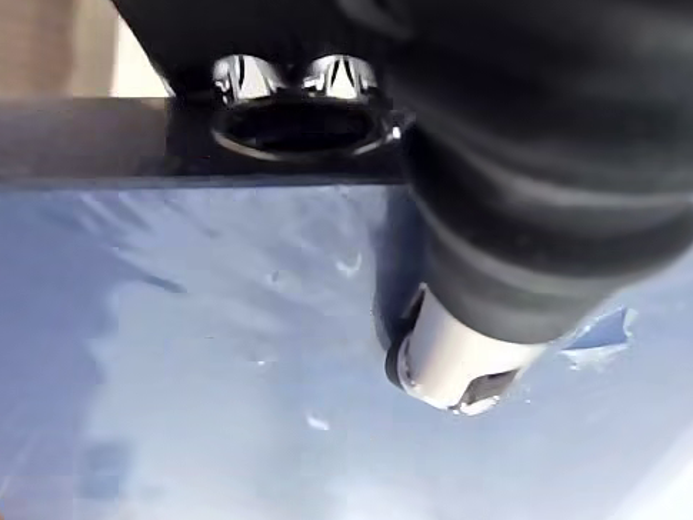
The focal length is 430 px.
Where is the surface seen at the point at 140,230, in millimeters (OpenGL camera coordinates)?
(-36, 5, -77)

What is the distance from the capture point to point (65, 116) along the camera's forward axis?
96mm

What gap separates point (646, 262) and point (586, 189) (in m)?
0.027

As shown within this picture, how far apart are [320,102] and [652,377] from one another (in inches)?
4.05

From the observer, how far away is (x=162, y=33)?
6.6cm

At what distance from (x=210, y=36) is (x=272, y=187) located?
26 millimetres

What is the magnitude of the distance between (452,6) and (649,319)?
0.082 meters

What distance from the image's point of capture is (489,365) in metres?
0.091

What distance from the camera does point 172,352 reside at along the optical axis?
10.5 cm

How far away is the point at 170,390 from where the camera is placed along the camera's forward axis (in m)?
0.111

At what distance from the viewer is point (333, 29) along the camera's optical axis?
3.34 inches

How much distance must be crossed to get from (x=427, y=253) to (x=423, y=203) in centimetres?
1.3

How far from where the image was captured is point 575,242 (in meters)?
0.064

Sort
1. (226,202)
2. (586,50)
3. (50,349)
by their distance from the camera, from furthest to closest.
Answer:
(50,349) > (226,202) > (586,50)

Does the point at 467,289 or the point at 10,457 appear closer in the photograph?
the point at 467,289

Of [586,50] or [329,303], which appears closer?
[586,50]

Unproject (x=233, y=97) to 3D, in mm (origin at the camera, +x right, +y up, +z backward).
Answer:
(-22, 32, -88)

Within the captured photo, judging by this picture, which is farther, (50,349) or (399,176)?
(50,349)

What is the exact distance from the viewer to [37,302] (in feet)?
0.342

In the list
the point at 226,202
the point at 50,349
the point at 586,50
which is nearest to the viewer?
the point at 586,50

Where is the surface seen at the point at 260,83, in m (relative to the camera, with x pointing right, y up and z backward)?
(-0.017, 0.034, -0.087)

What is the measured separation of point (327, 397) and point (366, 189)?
0.192ft

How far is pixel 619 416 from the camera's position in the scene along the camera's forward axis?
0.119 m
